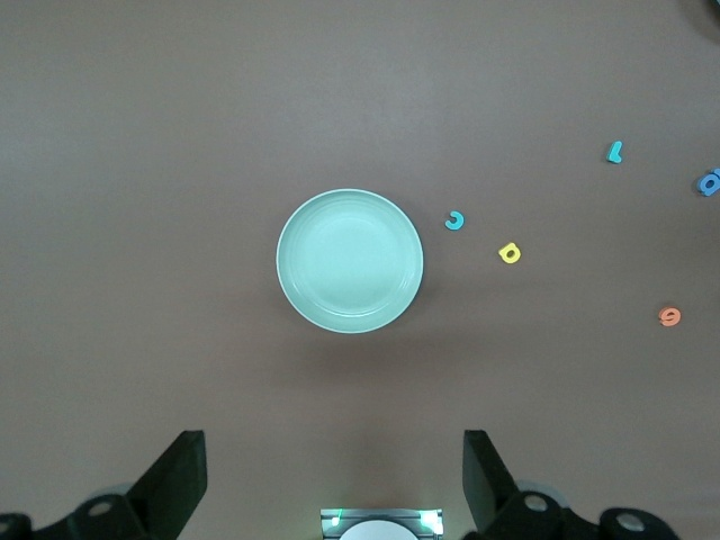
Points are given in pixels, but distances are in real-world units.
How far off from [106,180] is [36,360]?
31.3 cm

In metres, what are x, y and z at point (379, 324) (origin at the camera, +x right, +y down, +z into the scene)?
(0.022, 0.068, 0.598)

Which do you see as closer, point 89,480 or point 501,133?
point 501,133

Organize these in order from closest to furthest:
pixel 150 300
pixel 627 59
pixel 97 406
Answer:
pixel 627 59 < pixel 150 300 < pixel 97 406

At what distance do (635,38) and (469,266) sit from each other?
342mm

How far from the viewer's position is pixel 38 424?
2.293ft

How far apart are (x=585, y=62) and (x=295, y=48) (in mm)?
365

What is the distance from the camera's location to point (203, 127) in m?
0.58

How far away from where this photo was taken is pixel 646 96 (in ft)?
1.78

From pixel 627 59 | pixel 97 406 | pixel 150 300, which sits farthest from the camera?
pixel 97 406

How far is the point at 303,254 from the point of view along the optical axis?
0.60 meters

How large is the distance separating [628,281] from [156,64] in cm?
69.8

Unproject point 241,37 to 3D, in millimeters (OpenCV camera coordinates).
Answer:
(-157, -305, 555)

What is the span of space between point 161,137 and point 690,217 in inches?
28.19

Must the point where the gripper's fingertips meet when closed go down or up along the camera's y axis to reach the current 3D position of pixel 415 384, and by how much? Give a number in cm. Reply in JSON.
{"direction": "down", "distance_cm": 10.0}

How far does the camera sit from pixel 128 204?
0.61m

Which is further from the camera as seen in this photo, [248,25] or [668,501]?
[668,501]

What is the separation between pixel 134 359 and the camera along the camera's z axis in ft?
2.18

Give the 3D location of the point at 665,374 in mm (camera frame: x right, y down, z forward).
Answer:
(434, 142, 620)

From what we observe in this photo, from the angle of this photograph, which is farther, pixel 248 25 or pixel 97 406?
pixel 97 406

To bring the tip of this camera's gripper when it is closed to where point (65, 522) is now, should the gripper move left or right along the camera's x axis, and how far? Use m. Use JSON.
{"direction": "left", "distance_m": 0.061}

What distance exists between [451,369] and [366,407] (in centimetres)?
14.1

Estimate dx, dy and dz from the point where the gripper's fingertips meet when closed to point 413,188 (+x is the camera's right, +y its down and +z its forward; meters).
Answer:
(0.077, -0.178, 0.420)

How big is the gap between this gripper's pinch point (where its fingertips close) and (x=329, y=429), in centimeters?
53.7

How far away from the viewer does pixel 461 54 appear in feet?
1.79

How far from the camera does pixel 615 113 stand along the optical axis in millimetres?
550

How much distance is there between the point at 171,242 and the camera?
0.62m
